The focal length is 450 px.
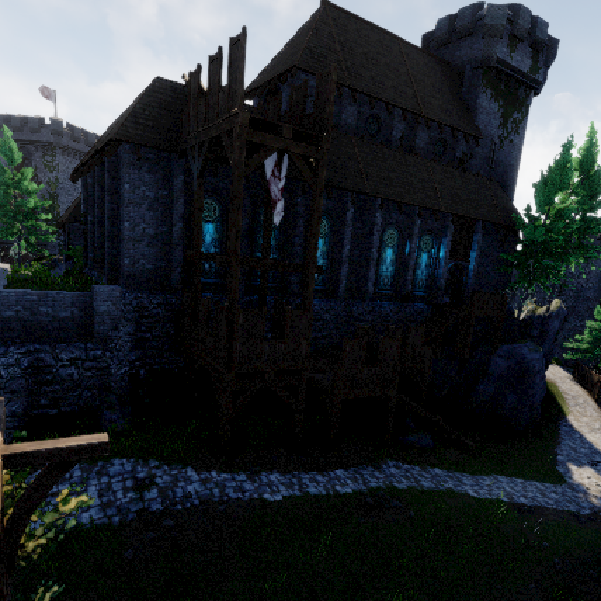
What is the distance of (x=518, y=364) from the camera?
27.9 m

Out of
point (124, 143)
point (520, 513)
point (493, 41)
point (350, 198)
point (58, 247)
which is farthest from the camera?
point (58, 247)

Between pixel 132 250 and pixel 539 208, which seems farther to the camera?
pixel 539 208

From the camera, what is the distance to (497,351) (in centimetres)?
2830

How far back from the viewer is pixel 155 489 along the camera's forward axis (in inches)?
523

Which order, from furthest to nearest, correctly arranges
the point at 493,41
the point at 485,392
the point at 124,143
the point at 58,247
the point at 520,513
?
the point at 58,247 → the point at 493,41 → the point at 485,392 → the point at 124,143 → the point at 520,513

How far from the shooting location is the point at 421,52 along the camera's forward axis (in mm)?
33762

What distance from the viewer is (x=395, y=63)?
102 ft

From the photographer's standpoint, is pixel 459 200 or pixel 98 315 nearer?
pixel 98 315

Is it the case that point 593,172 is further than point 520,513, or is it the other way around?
point 593,172

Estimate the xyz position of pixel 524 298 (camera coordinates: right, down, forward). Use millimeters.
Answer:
(15503, -73, 29815)

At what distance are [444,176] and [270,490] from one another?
23803mm

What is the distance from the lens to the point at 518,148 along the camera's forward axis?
36.2m

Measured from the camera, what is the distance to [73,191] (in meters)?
67.7

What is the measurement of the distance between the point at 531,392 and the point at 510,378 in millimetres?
2033

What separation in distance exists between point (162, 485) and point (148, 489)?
40cm

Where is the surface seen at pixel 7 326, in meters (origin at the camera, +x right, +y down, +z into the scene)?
(-10.63, 1.12, 17.73)

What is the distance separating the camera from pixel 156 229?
67.9 feet

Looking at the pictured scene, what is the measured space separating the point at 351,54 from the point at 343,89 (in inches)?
114

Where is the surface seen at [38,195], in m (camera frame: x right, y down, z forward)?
(-34.28, -13.20, 66.07)

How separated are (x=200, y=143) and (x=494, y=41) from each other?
25.6 m

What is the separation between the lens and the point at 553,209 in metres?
30.0

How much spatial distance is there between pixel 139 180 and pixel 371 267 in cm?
1260
